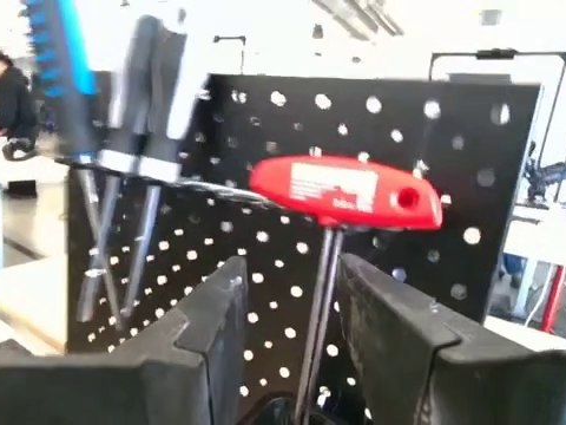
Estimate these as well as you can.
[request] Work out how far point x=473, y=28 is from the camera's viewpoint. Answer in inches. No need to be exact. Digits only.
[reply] 133
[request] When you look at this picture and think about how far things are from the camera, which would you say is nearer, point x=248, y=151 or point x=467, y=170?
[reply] point x=467, y=170
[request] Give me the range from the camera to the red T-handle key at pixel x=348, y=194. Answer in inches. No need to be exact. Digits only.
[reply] 6
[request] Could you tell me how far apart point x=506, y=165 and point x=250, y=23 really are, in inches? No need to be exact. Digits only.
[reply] 143
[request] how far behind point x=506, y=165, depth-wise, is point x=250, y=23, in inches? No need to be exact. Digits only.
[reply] 126
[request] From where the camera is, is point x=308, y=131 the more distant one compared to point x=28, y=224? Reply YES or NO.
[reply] NO.
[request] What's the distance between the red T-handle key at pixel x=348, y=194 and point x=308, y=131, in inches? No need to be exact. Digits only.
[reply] 2
